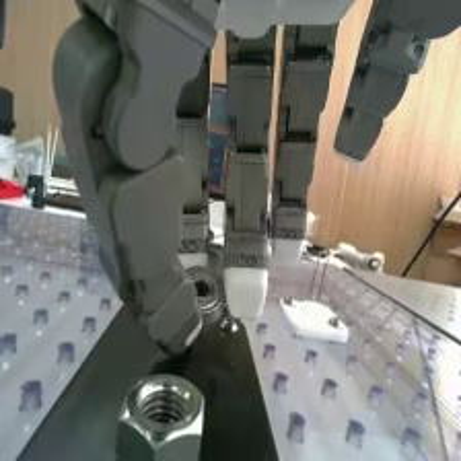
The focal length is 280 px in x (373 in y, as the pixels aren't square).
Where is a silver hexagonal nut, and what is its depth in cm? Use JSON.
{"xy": [173, 406], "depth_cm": 6.9}
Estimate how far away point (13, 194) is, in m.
0.82
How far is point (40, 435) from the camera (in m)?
0.07
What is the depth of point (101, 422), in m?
0.08
